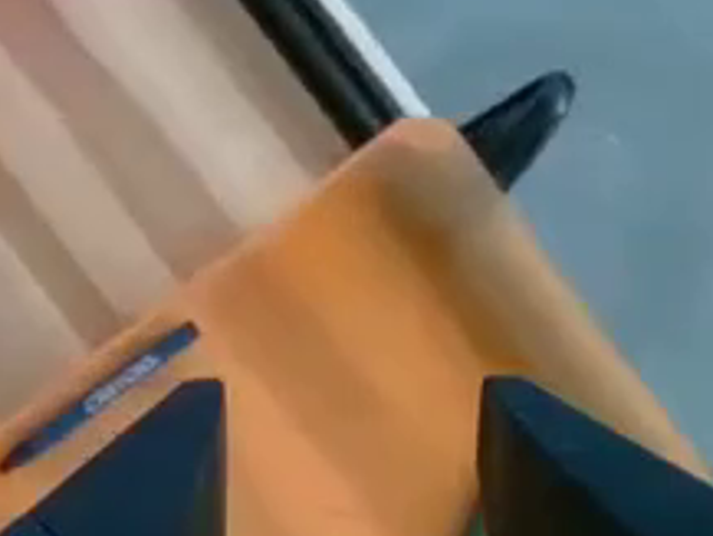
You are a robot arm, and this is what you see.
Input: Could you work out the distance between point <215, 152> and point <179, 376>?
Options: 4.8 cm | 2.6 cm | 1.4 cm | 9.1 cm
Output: 9.1 cm
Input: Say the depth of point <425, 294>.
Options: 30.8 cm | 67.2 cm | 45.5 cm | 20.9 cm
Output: 45.5 cm
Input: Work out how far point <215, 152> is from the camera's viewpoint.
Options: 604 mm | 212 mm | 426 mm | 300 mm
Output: 426 mm
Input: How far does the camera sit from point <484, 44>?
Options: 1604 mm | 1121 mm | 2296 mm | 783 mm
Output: 1604 mm
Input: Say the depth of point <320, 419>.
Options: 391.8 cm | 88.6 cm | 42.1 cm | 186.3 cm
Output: 42.1 cm
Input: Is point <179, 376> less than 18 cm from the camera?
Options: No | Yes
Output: No
